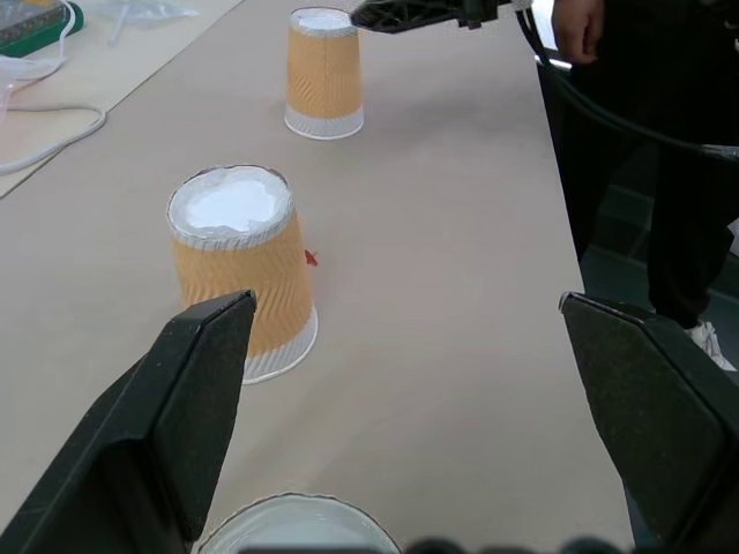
Query: Of point (512, 143) and point (34, 297), which lies nearer to the camera?
(A) point (34, 297)
(B) point (512, 143)
Result: (A)
Query: Camera-to-point (355, 412) range?
(A) 469 mm
(B) 221 mm
Result: (B)
Query: how far behind point (31, 369), depth-wise, is point (57, 25)?
(A) 792 mm
(B) 474 mm
(C) 170 mm
(D) 284 mm
Result: (D)
Query: Is point (224, 448) or is point (405, 192) the farther one from the camera?
(A) point (224, 448)
(B) point (405, 192)
Result: (B)
